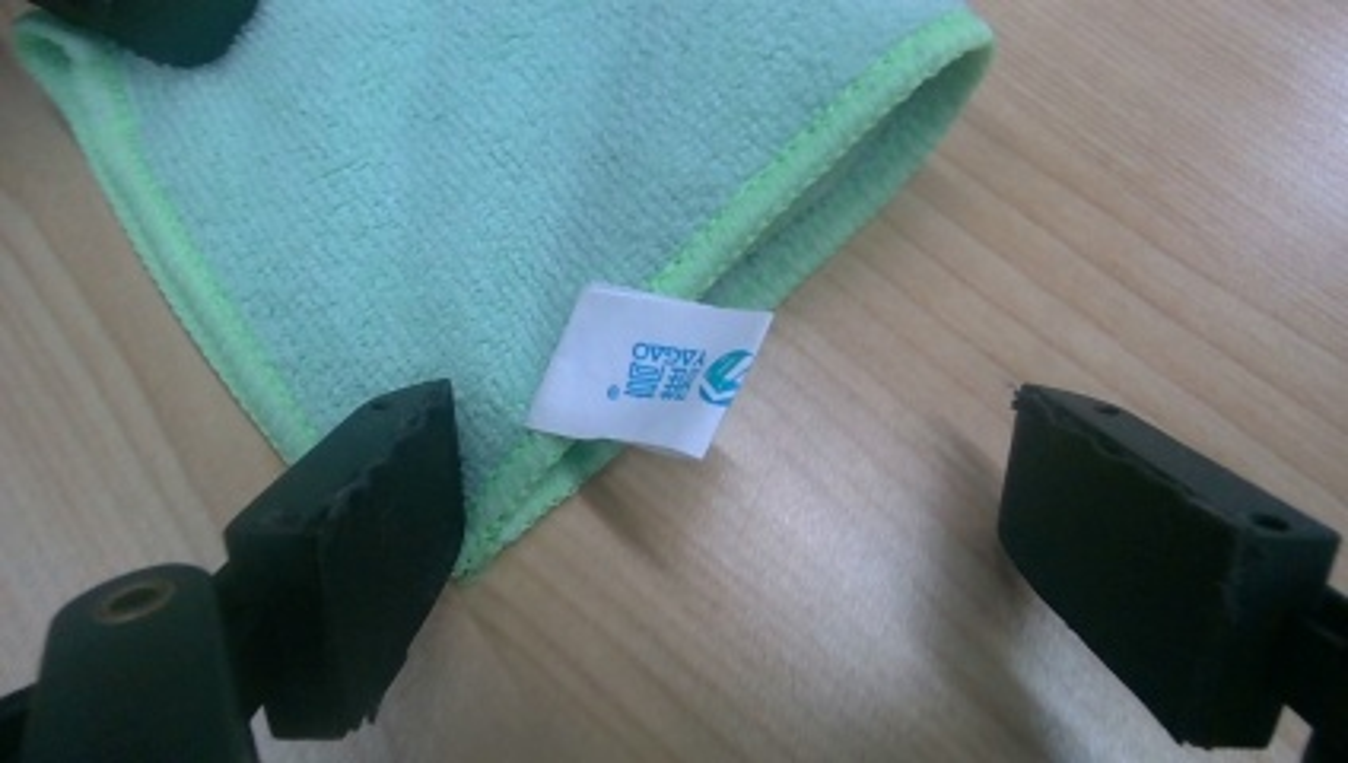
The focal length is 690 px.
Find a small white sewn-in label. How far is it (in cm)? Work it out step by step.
Location: (653, 357)
Endpoints: (637, 442), (661, 297)
Span in pixels = sqrt((661 - 637)**2 + (442 - 297)**2) = 147 px
Real span ~ 1.8 cm
Distance = focal length * real span / span in pixels = 690 * 1.8 / 147 = 8.4 cm
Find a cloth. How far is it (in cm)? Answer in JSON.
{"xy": [424, 163], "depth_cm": 10.6}
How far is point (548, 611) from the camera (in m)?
0.098
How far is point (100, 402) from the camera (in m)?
0.111
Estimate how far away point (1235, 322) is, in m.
0.116
